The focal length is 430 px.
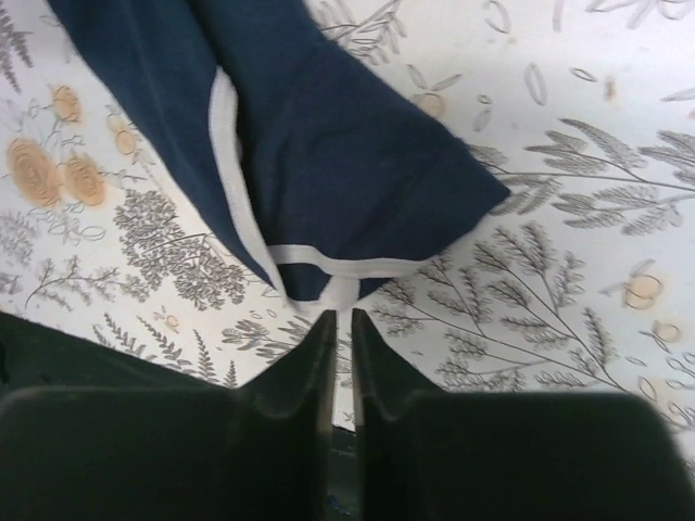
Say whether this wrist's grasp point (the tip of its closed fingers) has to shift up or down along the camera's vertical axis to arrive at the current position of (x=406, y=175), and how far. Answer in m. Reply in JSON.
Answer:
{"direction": "up", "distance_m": 0.051}

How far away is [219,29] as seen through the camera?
6.02 inches

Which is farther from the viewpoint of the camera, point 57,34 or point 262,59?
point 57,34

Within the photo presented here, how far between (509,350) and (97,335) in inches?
10.21

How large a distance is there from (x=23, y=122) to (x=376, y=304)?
0.22 m

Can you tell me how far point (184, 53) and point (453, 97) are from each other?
0.10 meters

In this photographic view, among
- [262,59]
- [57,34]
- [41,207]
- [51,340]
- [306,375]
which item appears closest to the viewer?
[306,375]

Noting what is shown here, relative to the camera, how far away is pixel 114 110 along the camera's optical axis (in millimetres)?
204

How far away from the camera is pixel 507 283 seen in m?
0.17

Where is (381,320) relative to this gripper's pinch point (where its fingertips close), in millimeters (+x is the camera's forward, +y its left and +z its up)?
(47, -17, -6)

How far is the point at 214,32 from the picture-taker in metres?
0.15

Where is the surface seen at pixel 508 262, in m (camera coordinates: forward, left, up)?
(0.164, -0.062, 0.001)

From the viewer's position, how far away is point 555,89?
0.14m

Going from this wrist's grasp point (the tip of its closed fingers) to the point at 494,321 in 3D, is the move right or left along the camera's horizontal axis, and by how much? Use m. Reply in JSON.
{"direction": "right", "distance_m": 0.062}

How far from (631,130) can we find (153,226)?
0.21 meters

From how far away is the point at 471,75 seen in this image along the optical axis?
5.64 inches

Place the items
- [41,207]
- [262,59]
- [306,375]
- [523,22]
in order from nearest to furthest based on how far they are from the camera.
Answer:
[306,375] < [523,22] < [262,59] < [41,207]

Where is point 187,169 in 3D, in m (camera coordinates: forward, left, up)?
(0.176, 0.066, 0.039)

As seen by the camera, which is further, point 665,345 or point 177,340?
point 177,340

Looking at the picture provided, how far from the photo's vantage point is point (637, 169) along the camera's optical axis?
0.448 ft

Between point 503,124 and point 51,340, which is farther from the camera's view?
point 51,340

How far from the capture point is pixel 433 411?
0.130ft

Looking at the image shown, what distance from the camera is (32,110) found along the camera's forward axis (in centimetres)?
22.4

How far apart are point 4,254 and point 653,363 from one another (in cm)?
37.4

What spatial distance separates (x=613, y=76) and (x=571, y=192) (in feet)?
0.12

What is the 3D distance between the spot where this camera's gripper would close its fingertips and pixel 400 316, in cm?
4.9

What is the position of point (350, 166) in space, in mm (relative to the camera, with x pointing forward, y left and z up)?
(157, -1, 36)
